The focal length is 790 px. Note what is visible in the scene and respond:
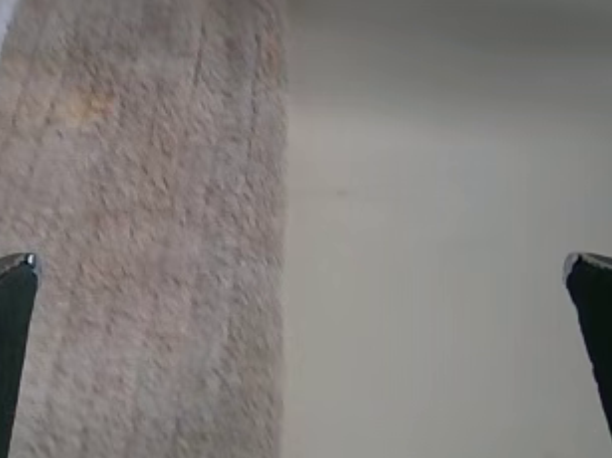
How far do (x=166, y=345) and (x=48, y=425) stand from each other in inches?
1.44

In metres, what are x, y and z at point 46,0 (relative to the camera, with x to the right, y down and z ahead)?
(-0.093, -0.082, 0.276)

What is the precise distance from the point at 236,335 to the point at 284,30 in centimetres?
12.5

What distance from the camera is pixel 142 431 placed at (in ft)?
0.642

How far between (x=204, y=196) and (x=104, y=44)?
0.071 metres

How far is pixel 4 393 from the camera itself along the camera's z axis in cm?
8.8

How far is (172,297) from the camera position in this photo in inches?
8.59

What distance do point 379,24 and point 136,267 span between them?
138mm

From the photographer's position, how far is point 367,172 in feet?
0.840

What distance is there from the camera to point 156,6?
281mm

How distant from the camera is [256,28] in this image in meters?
0.286

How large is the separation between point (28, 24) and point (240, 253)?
0.384 feet

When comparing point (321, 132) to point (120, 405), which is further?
point (321, 132)

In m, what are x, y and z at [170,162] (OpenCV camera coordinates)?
(-0.042, -0.021, 0.243)

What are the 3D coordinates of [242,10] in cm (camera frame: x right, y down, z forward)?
(-2.4, -8.0, 29.0)

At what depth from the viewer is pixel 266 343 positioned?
0.215 meters

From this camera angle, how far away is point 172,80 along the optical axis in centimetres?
26.2

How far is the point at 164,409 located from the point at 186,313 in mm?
28

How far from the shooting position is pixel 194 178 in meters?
0.242
